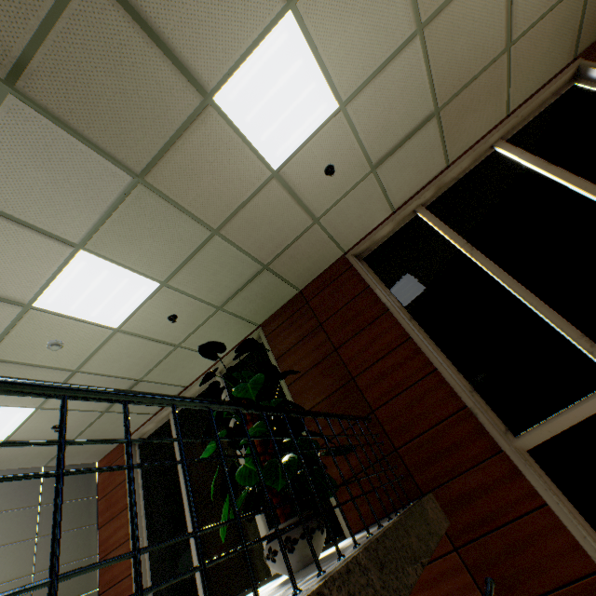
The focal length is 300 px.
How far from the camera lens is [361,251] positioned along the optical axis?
4.95 m

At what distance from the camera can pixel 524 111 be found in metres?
4.21

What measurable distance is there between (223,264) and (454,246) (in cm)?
327

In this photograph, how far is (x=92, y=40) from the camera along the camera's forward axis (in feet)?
7.02

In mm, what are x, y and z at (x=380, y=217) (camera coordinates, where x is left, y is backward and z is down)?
(-1305, -4719, -1276)

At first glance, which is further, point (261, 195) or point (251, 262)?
point (251, 262)

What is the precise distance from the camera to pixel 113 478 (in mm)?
6145

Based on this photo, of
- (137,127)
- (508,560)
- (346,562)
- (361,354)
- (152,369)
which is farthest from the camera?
(152,369)

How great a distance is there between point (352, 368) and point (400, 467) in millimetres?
1310

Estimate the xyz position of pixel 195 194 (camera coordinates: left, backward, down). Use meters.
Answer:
(1.12, -3.23, -1.13)

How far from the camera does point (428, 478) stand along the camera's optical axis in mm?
3312

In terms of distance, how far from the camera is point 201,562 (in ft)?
3.77

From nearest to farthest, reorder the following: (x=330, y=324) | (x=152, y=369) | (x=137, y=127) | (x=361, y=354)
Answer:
(x=137, y=127), (x=361, y=354), (x=330, y=324), (x=152, y=369)

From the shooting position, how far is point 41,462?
568 cm

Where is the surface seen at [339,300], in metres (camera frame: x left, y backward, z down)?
(-0.66, -4.73, 0.04)

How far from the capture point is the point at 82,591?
5.12m

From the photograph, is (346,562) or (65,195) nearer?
(346,562)

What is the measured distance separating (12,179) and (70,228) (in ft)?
1.86

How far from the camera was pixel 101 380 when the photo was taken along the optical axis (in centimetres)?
473

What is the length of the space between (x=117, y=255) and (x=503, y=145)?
5.38 meters

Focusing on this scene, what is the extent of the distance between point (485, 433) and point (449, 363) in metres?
0.84

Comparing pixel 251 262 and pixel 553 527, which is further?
pixel 251 262

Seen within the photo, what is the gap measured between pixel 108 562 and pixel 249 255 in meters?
3.54
